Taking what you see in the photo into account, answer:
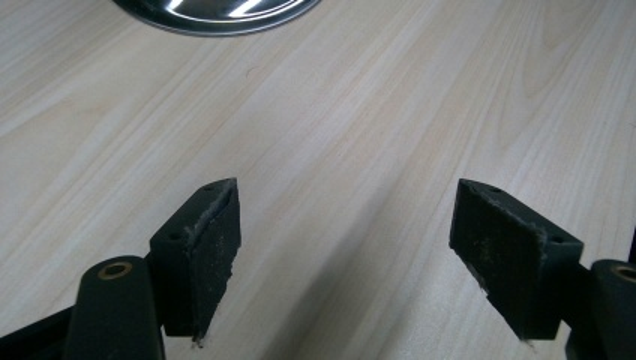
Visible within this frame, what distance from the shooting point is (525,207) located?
0.078 meters

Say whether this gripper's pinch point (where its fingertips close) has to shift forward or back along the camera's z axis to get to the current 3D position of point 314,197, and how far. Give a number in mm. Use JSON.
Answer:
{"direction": "forward", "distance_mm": 32}

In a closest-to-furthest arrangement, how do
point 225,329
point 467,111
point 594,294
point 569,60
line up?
point 594,294 < point 225,329 < point 467,111 < point 569,60

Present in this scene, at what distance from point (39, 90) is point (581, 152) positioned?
0.889 ft

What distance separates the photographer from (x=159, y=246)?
6.5cm

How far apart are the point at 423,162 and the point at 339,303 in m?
0.077

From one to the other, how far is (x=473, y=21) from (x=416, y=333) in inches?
7.08

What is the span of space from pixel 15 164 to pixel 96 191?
38 millimetres

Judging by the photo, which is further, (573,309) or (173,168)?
(173,168)

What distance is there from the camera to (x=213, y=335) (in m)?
0.122

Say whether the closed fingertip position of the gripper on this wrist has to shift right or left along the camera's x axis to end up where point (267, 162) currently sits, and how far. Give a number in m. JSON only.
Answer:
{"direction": "left", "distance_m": 0.033}

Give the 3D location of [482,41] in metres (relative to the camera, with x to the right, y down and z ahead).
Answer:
(0.097, -0.082, 0.191)

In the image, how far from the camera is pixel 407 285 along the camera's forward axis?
135 mm

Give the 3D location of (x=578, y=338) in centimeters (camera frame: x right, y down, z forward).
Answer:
(5.1, 3.1, 6.3)

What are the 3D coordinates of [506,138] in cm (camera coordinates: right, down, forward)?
(9.7, -2.1, 16.7)

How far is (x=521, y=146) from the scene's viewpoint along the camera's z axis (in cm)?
16.6

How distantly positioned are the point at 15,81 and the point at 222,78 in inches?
3.78

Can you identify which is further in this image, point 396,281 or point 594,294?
point 396,281

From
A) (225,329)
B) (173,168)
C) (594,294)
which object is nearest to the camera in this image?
(594,294)

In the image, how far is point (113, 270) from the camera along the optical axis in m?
0.065

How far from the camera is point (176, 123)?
0.153 m

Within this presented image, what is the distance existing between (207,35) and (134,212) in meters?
0.100

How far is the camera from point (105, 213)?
13.5 cm

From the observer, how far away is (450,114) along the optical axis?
0.556 feet

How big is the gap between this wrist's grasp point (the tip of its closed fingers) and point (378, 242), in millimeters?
37

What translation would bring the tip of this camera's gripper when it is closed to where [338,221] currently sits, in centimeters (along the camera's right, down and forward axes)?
(-0.1, 1.1, 2.9)

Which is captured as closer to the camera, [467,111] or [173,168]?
[173,168]
